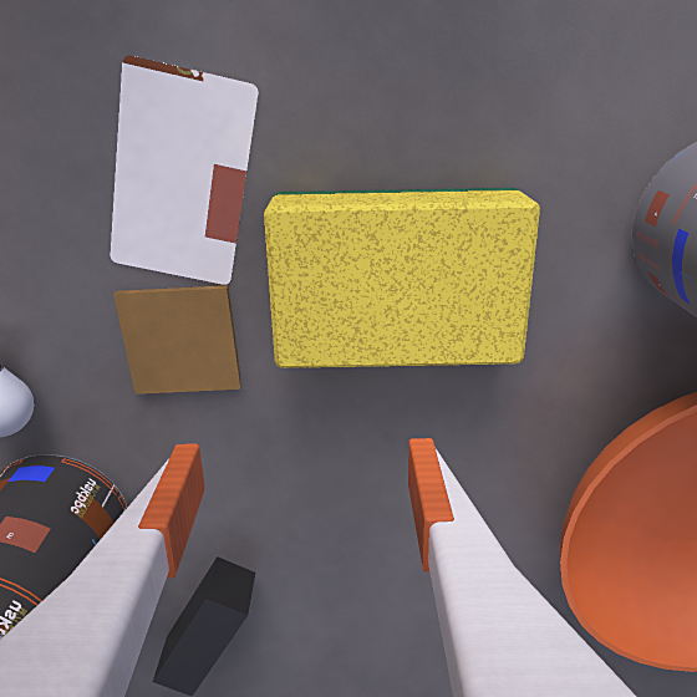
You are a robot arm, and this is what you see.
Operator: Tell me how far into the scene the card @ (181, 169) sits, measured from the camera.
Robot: around 26 cm
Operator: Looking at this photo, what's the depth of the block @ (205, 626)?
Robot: around 33 cm
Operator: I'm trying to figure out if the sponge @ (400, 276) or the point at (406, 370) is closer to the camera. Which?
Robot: the sponge @ (400, 276)
